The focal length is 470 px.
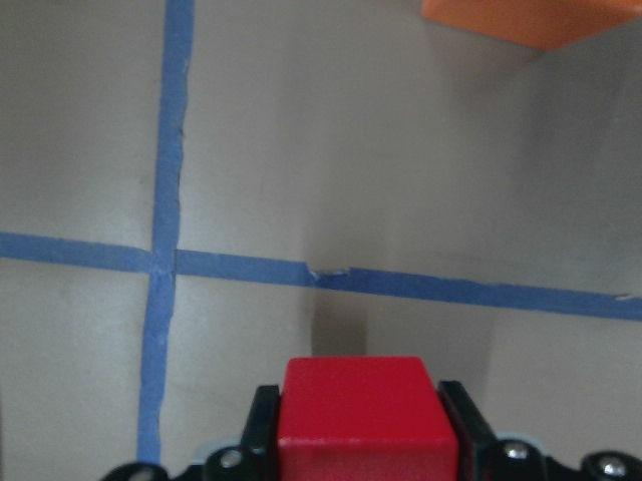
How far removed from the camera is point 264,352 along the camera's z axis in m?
0.186

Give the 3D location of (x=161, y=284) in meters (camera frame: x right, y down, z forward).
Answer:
(-0.062, 0.017, 0.179)

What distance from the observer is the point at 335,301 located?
0.598 feet

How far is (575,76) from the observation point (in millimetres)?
167

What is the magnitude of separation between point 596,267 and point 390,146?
0.094 meters

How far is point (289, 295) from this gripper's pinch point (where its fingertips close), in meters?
0.049

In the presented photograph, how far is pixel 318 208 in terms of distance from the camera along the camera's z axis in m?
0.175

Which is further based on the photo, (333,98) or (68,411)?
(68,411)

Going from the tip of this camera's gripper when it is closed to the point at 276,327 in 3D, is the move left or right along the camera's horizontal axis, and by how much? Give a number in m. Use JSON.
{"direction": "left", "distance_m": 0.030}

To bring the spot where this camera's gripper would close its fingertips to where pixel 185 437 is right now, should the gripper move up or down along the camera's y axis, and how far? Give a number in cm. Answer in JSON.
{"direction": "down", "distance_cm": 2.4}

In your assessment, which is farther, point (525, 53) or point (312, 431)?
point (525, 53)

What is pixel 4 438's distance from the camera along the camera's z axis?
0.191 metres

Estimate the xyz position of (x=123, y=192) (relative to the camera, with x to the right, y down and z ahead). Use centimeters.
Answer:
(-7.3, -1.8, 17.2)

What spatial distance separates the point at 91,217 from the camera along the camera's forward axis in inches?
6.84

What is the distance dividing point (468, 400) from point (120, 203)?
13.8 centimetres

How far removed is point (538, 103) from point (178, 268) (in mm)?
146

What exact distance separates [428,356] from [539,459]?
82 millimetres

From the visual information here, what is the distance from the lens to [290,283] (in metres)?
0.180

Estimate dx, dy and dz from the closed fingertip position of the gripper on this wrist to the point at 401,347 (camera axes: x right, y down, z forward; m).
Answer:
(0.020, -0.015, 0.027)

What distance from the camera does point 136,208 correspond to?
173mm

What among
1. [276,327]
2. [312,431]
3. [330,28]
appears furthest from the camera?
[276,327]

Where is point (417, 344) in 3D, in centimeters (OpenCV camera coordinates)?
(3.8, 4.2, 18.7)

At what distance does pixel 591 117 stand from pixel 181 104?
149 millimetres

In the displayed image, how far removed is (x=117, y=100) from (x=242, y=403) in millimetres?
125

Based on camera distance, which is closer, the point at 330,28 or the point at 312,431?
the point at 312,431

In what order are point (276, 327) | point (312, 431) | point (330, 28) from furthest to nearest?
point (276, 327) > point (330, 28) > point (312, 431)

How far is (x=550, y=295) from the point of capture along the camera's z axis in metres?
0.184
